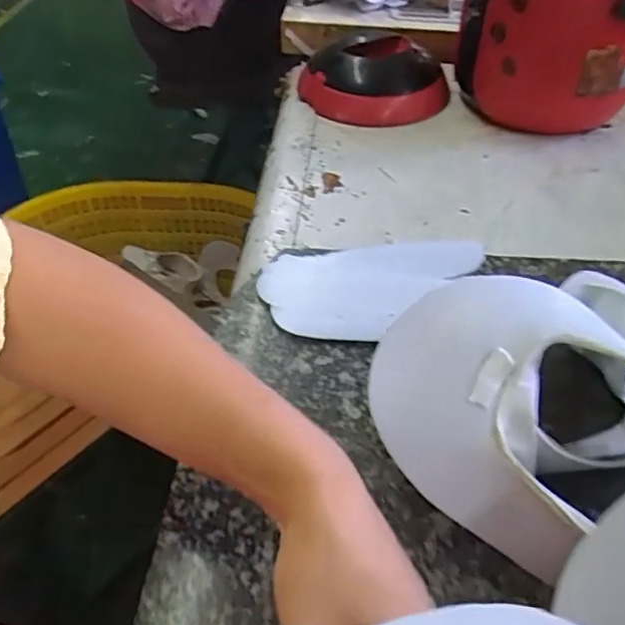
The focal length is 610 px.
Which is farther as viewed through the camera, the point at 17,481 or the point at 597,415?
the point at 17,481

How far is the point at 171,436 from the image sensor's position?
27.9 cm

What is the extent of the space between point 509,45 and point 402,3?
0.24 metres

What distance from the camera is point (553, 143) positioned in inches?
23.28

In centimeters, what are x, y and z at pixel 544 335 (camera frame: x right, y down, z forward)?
(11.0, 1.1, 28.4)

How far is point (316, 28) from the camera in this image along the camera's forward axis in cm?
72.4

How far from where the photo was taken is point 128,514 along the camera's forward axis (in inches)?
43.24

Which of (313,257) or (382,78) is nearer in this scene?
(313,257)

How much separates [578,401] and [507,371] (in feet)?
0.34

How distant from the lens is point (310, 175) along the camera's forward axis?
56.1 centimetres

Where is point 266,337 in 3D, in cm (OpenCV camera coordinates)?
(-3.0, 1.7, 40.5)

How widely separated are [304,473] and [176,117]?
1.88m

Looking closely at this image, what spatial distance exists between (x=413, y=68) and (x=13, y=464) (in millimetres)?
587

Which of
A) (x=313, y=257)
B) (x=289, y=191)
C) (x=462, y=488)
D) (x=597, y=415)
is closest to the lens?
(x=462, y=488)

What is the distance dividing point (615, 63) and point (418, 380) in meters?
0.41

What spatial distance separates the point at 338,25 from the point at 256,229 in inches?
13.83

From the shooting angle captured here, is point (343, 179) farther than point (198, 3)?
No

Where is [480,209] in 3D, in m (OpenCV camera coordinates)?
(0.147, -0.091, 0.526)

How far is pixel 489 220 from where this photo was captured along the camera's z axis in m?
0.52

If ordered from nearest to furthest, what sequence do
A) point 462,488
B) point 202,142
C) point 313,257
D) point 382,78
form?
point 462,488
point 313,257
point 382,78
point 202,142

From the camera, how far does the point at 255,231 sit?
513 millimetres

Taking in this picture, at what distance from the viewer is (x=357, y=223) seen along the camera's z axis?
51.3 cm

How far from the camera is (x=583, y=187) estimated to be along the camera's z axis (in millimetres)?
550
